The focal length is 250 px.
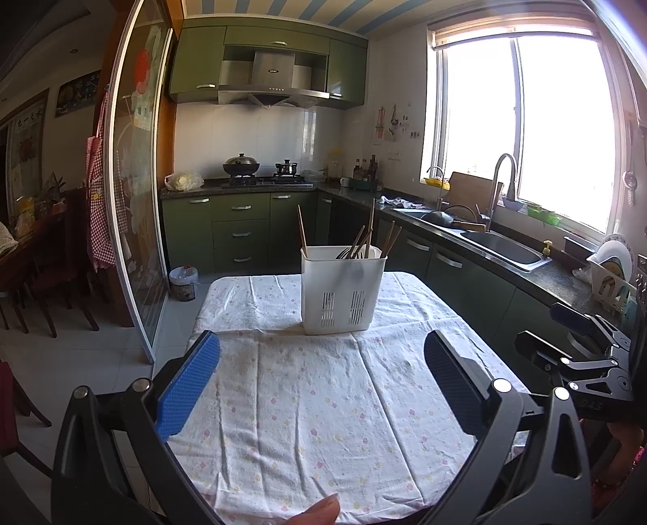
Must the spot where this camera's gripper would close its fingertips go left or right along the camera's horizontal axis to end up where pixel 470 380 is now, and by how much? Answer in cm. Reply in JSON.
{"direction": "right", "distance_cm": 5.5}

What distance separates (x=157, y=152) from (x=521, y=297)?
2.27m

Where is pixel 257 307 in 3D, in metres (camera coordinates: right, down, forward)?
(-0.140, 0.095, 0.531)

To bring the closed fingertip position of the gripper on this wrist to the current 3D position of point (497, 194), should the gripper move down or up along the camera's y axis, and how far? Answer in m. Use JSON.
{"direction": "up", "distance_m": 0.417}

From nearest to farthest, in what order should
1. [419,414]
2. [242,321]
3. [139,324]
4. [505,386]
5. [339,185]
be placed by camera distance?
[505,386], [419,414], [242,321], [139,324], [339,185]

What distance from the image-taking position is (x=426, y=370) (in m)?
0.38

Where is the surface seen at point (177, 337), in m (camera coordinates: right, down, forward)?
(-0.911, 0.459, 1.344)

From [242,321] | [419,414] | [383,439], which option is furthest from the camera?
[242,321]

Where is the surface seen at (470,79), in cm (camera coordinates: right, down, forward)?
(103.4, -128.8, 113.1)

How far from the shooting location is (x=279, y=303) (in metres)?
0.56

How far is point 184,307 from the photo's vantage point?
1644 mm

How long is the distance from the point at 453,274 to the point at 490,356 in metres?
0.51

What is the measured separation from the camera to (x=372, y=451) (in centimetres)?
24.7

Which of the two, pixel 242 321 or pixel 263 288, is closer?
pixel 242 321

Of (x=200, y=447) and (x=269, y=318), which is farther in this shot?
(x=269, y=318)

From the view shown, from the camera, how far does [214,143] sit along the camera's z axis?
2.01 meters

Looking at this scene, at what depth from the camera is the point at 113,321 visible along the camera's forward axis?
1317 mm

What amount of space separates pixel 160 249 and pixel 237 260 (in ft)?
2.19

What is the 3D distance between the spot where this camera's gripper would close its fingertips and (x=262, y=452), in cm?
23.4

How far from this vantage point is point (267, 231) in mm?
2029

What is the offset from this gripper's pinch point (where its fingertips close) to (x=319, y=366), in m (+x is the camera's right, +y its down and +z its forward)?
(-0.003, 0.135, 0.259)

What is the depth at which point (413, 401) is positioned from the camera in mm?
323

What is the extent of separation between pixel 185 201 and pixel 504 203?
2.12 meters

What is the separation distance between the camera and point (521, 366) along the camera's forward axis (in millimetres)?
566

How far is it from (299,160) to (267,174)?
1.168ft

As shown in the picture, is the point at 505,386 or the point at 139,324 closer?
the point at 505,386

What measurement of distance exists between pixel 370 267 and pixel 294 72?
2.53 meters
